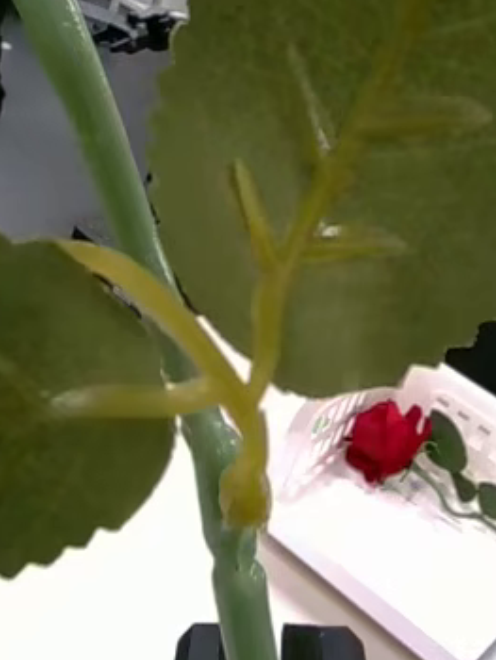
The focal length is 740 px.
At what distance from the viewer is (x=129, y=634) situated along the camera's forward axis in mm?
508

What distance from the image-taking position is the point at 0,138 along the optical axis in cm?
331.8

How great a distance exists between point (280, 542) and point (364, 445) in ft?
0.460

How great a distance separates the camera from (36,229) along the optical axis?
2.719m

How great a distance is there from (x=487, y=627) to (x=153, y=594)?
28.4 cm

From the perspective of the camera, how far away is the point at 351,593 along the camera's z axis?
0.577 m

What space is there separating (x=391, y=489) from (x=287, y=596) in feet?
0.631

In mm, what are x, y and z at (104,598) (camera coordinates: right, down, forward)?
(-98, 183, 523)

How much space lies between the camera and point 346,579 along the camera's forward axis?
57.9 cm

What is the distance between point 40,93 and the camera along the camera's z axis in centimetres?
404.5

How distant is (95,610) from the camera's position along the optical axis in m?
0.514

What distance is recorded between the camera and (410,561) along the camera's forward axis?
2.163 ft

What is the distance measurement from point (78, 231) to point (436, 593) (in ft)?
6.392

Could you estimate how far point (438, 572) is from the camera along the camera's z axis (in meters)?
0.661

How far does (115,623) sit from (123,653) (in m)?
0.022

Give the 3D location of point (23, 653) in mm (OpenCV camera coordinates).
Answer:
(-137, 198, 471)

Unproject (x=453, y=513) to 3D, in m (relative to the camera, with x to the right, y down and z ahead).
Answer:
(0.204, 0.181, 0.737)
